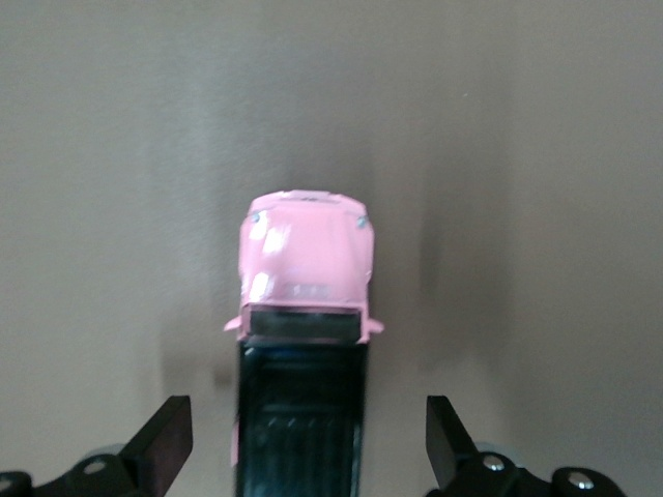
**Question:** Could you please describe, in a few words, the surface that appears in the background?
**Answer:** A plain, smooth grey surface

**Question:** Looking at the wrist camera feed, what's the up/down separation between the jeep @ 307,268 and the gripper's pointing line? Round it.
**Answer:** 6 cm up

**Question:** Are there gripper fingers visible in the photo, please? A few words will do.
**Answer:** Yes, two black ones

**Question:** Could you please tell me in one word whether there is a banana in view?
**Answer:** No

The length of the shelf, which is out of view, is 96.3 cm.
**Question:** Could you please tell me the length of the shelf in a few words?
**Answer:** 96.3 cm

